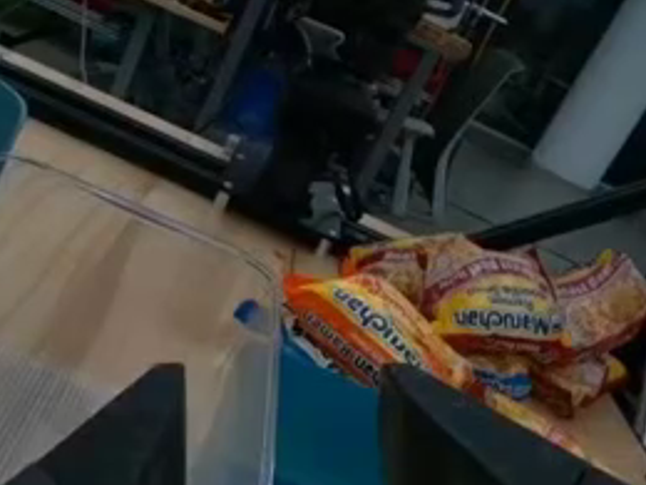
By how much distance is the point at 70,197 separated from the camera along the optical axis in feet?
1.25

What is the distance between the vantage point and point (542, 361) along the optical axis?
0.69 m

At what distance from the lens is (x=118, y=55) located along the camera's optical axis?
11.454ft

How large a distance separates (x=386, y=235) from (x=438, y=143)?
2.78 meters

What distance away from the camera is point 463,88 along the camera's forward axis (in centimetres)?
355.1

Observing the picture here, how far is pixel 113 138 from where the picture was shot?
2.538 feet

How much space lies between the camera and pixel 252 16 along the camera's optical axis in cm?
293.6

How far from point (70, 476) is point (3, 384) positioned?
35.4 centimetres

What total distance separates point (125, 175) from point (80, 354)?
334 millimetres

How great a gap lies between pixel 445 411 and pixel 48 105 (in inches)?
29.31

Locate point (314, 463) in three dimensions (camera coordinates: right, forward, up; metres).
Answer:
(-0.006, 0.440, -0.121)

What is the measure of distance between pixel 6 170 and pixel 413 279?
1.326ft

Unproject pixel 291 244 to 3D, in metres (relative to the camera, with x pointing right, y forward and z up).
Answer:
(-0.032, 0.774, -0.003)

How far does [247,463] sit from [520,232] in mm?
584

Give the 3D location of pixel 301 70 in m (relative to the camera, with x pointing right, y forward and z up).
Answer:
(-0.021, 0.714, 0.150)

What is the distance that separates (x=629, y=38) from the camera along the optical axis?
4.70 m

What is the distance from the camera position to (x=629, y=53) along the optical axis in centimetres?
471.3

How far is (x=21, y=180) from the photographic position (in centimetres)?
37.7
